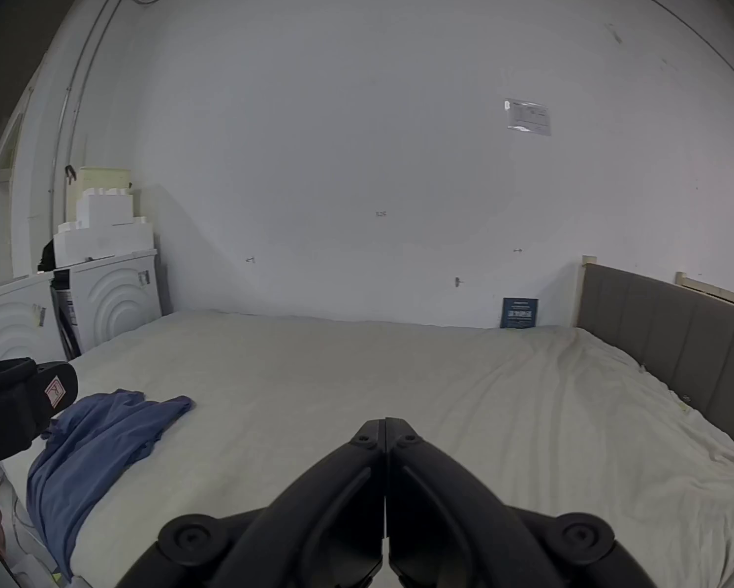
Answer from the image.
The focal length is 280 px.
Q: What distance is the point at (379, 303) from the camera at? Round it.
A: 1.26 m
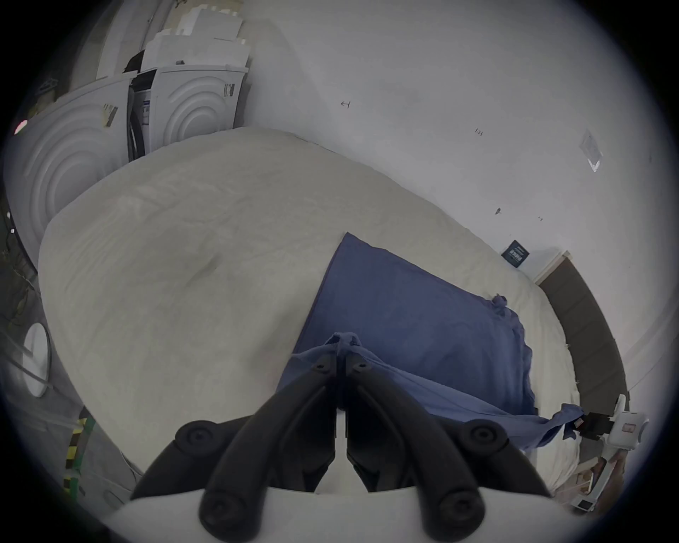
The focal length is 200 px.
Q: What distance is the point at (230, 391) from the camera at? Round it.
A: 0.18 m
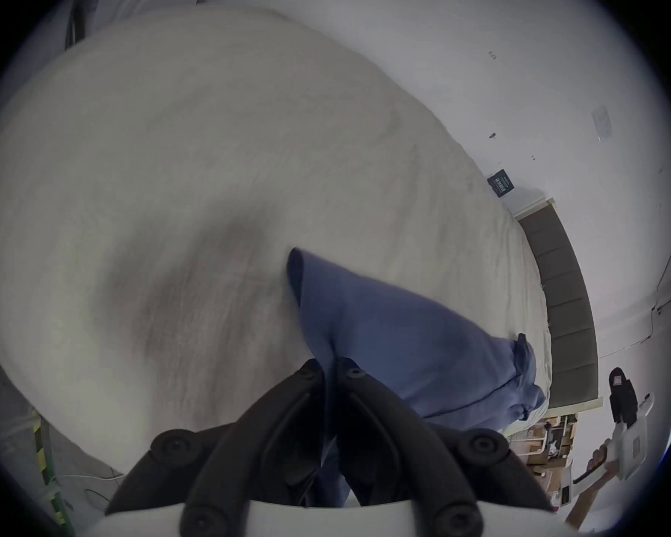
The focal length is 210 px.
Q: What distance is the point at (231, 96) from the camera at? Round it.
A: 0.16 m
